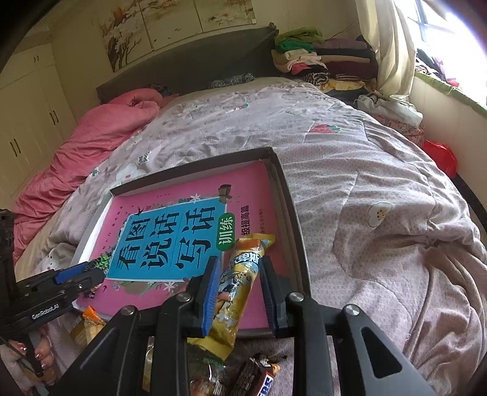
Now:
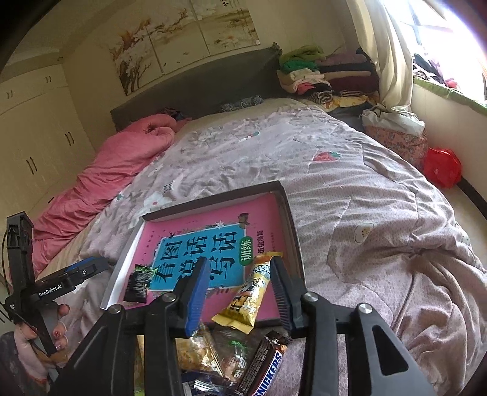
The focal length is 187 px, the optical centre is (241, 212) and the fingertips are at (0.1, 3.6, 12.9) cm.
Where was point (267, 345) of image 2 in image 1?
[253, 369]
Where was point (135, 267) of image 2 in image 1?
[99, 250]
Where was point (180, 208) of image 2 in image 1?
[152, 179]
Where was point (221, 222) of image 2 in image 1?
[197, 195]
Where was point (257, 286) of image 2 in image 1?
[239, 284]
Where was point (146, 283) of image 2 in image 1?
[107, 270]
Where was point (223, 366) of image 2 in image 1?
[193, 392]
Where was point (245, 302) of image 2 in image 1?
[221, 310]
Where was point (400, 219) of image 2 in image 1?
[419, 202]
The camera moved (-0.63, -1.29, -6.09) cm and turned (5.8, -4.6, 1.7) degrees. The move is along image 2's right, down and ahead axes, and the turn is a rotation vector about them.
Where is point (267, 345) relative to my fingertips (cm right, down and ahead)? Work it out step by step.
Match in image 1: (253, 369)
Lens distortion: too large to triangulate
Depth ≈ 13.8 cm
Right of the camera ≈ 2.3 cm
Down from the camera ≈ 12.1 cm
From the fingertips = (right, down, depth) - fingertips = (2.3, 12.1, 13.8) - (0.1, 3.6, 12.9) = (2.2, 8.5, 0.9) cm
Between the fingers? no
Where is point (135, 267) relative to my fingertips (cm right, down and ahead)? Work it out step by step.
Match in image 1: (99, 250)
Lens distortion: too large to triangulate
Depth ≈ 27.3 cm
Right of the camera ≈ -18.0 cm
Down from the camera ≈ 9.3 cm
From the fingertips = (right, down, depth) - fingertips = (-18.0, 9.3, 27.3) - (0.1, 3.6, 12.9) = (-18.1, 5.7, 14.4) cm
Between the fingers? no
